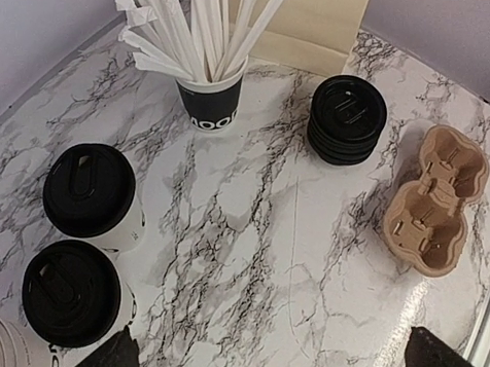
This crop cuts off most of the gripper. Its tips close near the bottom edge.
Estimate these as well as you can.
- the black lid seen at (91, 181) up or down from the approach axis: down
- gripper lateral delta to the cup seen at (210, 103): 7cm to the left
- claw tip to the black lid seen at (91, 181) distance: 24cm
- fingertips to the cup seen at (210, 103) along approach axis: 31cm
